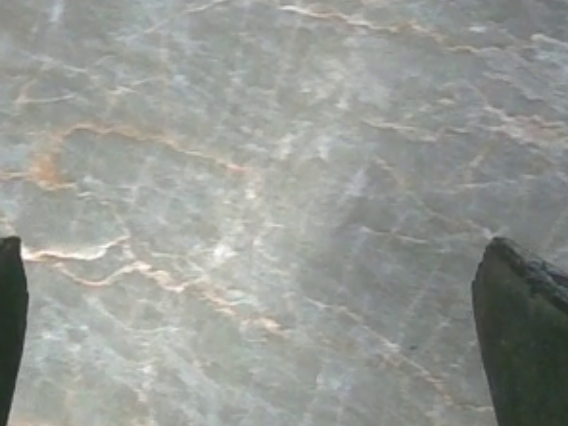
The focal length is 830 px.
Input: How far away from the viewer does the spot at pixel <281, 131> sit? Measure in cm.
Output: Around 23.4 cm.
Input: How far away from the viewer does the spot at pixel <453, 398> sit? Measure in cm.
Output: Around 22.3 cm.
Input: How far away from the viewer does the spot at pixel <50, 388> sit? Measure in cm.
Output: Around 26.1 cm.
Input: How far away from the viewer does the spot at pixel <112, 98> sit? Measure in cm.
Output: Around 25.0 cm.
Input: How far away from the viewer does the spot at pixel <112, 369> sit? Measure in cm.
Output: Around 25.4 cm.
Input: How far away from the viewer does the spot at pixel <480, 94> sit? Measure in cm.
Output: Around 21.7 cm.
